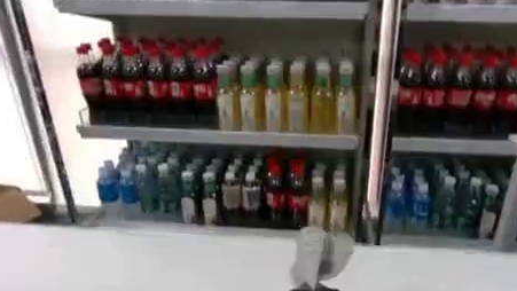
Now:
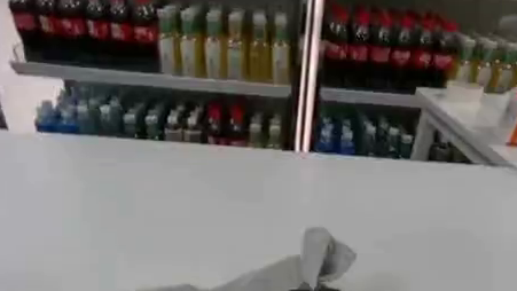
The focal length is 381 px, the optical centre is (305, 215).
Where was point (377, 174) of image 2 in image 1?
[507, 282]
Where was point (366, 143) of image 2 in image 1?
[443, 196]
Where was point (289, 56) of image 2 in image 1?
[354, 106]
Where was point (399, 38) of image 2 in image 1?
[481, 78]
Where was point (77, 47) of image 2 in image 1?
[138, 108]
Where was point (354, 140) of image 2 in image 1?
[430, 193]
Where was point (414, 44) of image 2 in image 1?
[500, 83]
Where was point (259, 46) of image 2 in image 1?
[322, 96]
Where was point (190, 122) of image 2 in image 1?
[249, 177]
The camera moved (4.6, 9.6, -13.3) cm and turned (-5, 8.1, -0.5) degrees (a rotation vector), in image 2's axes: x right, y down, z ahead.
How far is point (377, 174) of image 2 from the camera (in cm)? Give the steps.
Same point in image 1: (507, 282)
Lens distortion: small
Without the rotation = (507, 282) rotated by (5, -8.1, 0.5) degrees = (440, 247)
Shift in y = 247 - 174 = 73 px
Pixels from centre = 247 - 215 = 32 px
Depth = (focal length * move down - pixels from centre * move ahead) / shift = (381 * 9.6 - 32 * (-13.3)) / 73 = (3657.6 - (-425.6)) / 73 = 4083.2 / 73 = 55.9 cm
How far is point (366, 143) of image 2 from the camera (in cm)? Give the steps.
Same point in image 1: (443, 196)
Lens distortion: small
Without the rotation = (443, 196) rotated by (5, -8.1, 0.5) degrees = (386, 165)
Shift in y = 165 - 143 = 22 px
Pixels from centre = 165 - 215 = -50 px
Depth = (focal length * move down - pixels from centre * move ahead) / shift = (381 * 9.6 - (-50) * (-13.3)) / 22 = (3657.6 - 665) / 22 = 2992.6 / 22 = 136.0 cm
